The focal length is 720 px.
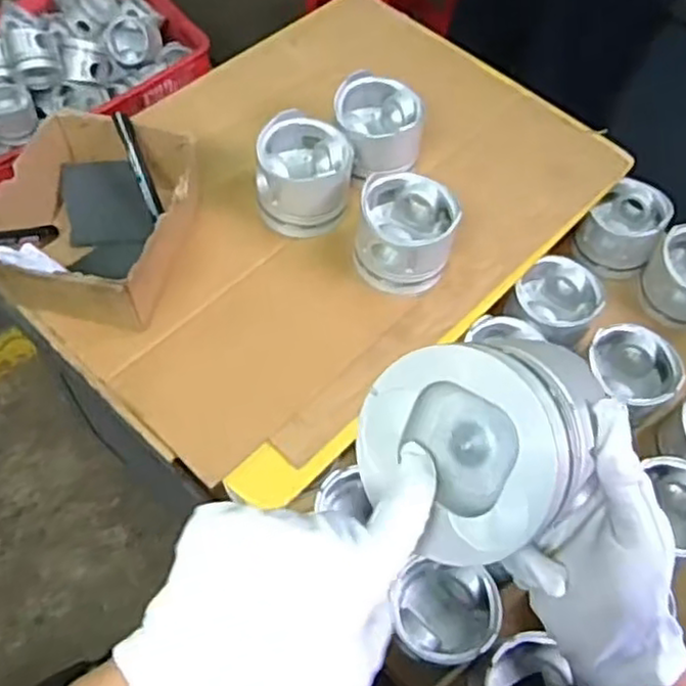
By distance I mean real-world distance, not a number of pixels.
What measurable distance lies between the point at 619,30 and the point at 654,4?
69 millimetres

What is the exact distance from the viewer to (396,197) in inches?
30.69

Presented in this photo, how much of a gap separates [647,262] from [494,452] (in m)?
0.674

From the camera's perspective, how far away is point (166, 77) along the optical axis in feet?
5.455

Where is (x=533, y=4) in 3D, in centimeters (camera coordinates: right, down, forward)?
(29.3, -51.6, 111.5)

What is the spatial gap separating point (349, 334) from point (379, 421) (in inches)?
15.97

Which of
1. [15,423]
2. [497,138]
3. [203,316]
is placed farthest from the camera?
[15,423]

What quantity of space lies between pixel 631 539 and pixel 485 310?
462 mm

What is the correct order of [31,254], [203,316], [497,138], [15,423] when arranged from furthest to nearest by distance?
[15,423] > [497,138] > [203,316] > [31,254]

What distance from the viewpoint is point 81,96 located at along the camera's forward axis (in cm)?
159.2

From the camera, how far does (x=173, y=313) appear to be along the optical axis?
75.8 cm

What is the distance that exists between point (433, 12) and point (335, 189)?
1.051 meters

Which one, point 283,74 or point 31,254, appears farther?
point 283,74

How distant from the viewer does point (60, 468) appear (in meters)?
1.502

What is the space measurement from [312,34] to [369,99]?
0.176m

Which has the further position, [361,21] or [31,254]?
[361,21]

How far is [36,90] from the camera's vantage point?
157.7 cm

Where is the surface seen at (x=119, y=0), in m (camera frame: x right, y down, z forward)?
(-0.523, -0.801, 1.724)

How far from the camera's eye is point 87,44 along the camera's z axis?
1.597 metres

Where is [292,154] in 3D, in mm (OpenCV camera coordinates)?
(-55, -211, 820)

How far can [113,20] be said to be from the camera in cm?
165.8

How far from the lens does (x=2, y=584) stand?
1.431 meters
